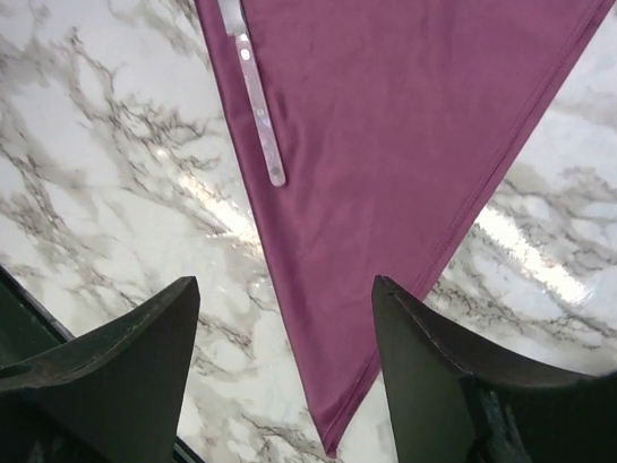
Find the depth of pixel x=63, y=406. 6.5 centimeters
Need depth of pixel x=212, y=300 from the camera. 37.6 centimeters
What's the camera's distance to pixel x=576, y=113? 30.8 centimeters
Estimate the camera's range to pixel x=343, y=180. 34.2 centimeters
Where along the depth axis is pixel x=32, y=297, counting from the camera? 41.3 centimeters
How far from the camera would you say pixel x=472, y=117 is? 31.9 centimeters
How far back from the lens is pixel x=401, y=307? 11.2 centimeters
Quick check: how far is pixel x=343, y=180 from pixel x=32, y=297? 31.4 centimeters
